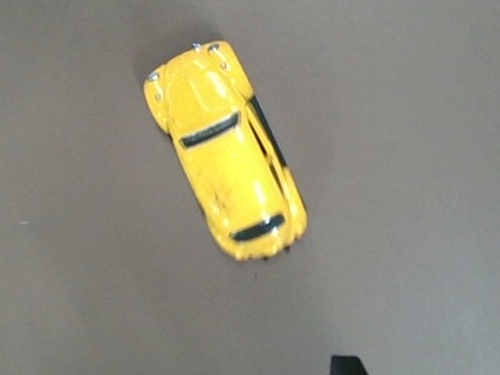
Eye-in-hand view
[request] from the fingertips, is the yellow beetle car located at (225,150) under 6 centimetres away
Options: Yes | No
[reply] No
